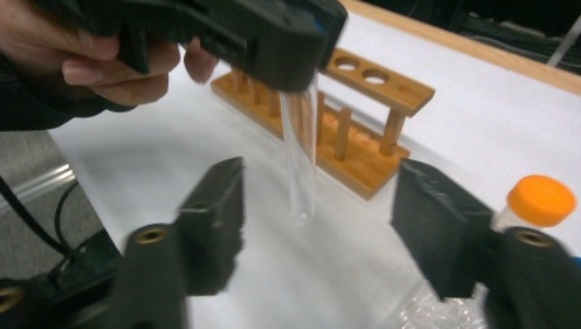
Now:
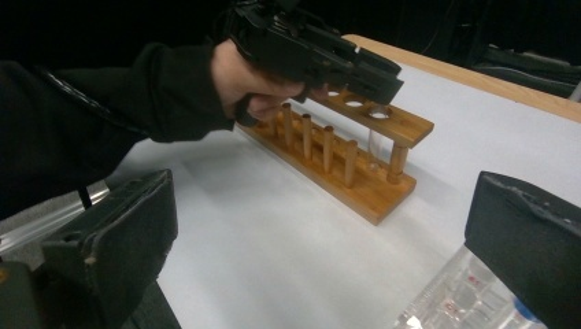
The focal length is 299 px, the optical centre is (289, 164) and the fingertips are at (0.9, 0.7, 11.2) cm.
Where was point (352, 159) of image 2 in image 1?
[344, 130]
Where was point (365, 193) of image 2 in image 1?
[357, 167]
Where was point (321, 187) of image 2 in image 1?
[310, 160]
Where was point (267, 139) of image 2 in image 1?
[250, 108]
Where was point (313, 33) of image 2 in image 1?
out of view
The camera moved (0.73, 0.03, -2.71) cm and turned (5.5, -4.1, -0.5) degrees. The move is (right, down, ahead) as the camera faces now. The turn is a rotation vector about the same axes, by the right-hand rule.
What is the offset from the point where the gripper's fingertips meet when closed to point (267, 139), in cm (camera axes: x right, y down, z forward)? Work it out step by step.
Same point in image 1: (250, 108)
Lens distortion: small
With the camera's turn undone = (250, 108) rotated by (-5.5, 4.1, 0.5) degrees = (272, 137)
Parallax in x = 272 - 267 = 5 px, too small to triangulate
Estimated depth: about 37.2 cm
Right of the camera = (x - centre x) * depth / focal length = (267 - 289) * 37.2 / 299 = -2.7 cm
Down from the camera = (y - centre y) * depth / focal length = (139 - 164) * 37.2 / 299 = -3.1 cm
From the fingertips = (right, down, depth) - fingertips = (-2.7, -3.1, 37.2) - (0.9, 0.7, 11.2) = (-3.6, -3.8, 26.0) cm
Between the fingers? no
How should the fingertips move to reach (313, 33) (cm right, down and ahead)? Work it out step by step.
Same point in image 1: out of view, so can't triangulate
Estimated depth: about 25.2 cm
Right of the camera = (x - centre x) * depth / focal length = (313 - 289) * 25.2 / 299 = 2.0 cm
Down from the camera = (y - centre y) * depth / focal length = (33 - 164) * 25.2 / 299 = -11.0 cm
From the fingertips = (right, down, depth) - fingertips = (2.0, -11.0, 25.2) - (0.9, 0.7, 11.2) = (1.1, -11.7, 14.0) cm
Between the fingers? no
